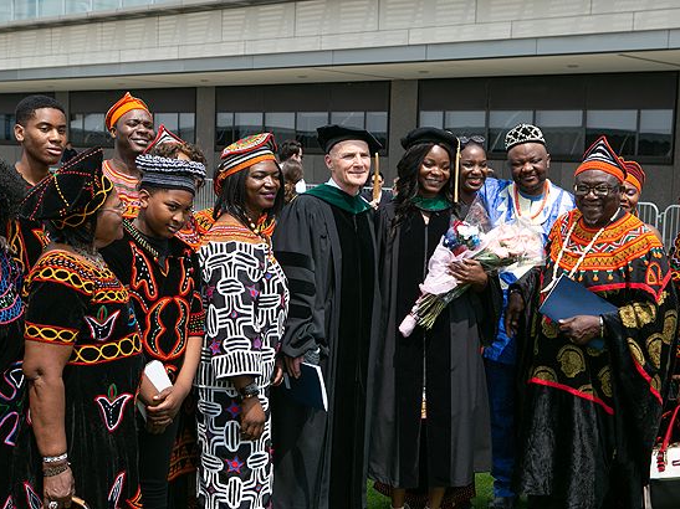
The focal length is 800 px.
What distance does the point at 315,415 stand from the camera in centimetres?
437

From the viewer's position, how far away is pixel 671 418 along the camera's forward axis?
4919 millimetres

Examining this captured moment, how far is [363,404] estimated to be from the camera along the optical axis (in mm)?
4620

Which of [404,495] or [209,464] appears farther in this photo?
[404,495]

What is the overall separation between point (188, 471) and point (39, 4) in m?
23.2

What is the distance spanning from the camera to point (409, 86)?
18884 mm

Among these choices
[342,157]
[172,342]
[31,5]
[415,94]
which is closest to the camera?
[172,342]

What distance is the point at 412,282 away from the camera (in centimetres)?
471

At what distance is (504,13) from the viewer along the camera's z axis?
1598cm

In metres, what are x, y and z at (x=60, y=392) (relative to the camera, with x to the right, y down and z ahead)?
(-1.04, 0.51, 2.96)

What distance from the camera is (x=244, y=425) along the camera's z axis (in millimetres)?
3820

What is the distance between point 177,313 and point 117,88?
74.7ft

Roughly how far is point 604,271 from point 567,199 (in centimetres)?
112

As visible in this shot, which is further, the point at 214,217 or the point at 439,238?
the point at 439,238

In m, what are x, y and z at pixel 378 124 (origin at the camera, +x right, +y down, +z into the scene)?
(0.93, -3.13, 19.37)

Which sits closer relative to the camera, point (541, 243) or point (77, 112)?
point (541, 243)

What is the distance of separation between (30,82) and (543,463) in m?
24.0

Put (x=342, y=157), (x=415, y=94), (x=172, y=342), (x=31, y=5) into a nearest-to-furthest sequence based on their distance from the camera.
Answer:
(x=172, y=342) < (x=342, y=157) < (x=415, y=94) < (x=31, y=5)

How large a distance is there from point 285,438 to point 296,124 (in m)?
17.1

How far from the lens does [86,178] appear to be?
309 centimetres

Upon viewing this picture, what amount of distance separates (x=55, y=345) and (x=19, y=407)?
21.6 inches

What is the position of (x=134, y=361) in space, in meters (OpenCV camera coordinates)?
(-0.83, 0.44, 3.25)

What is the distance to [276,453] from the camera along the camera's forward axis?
439cm
